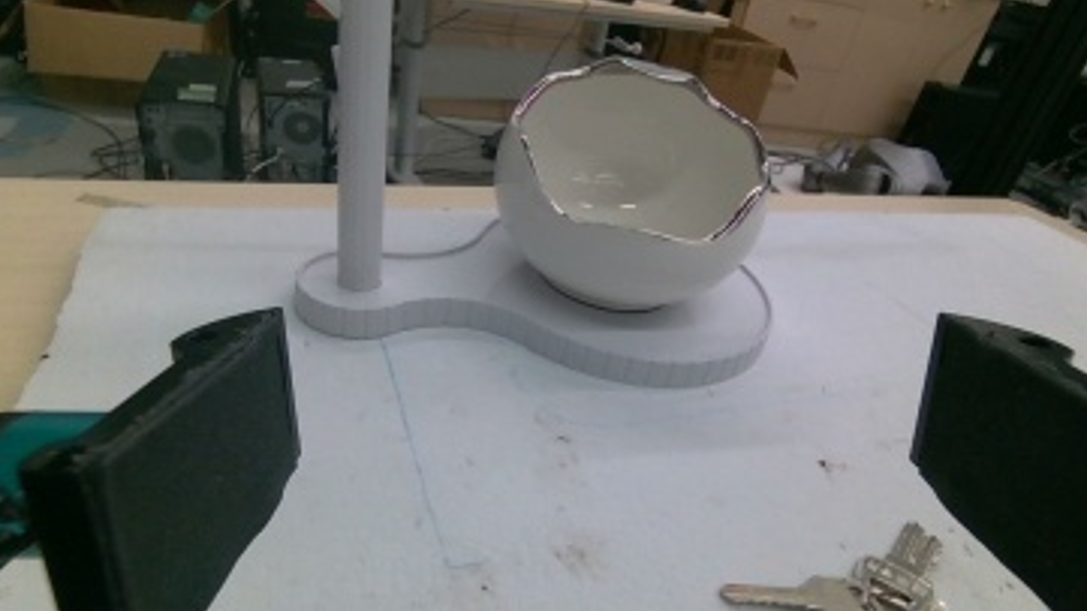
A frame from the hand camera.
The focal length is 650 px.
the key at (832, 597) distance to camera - 22 cm
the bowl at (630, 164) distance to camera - 37 cm
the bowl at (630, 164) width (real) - 13 cm
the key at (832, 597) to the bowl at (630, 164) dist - 24 cm
